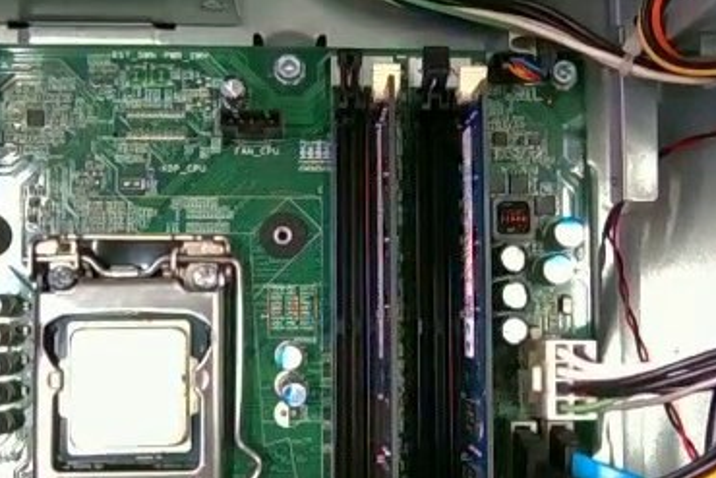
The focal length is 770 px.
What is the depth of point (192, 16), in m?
0.202
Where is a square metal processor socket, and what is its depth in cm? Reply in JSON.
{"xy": [132, 389], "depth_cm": 18.8}
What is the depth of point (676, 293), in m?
0.218
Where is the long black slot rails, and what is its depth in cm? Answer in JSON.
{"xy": [355, 343], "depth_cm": 19.4}
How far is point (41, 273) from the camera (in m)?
0.190
